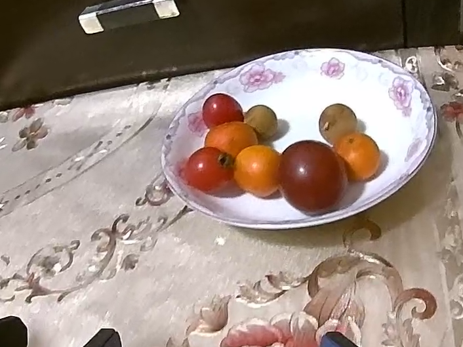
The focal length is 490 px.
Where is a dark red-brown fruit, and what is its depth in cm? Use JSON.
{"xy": [313, 178], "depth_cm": 26.4}
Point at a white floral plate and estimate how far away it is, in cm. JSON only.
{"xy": [298, 84], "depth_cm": 36.8}
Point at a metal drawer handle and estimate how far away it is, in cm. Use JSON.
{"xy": [156, 4], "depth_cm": 36.6}
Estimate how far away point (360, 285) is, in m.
0.26
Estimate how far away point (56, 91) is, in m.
0.47
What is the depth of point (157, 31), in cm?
40.4
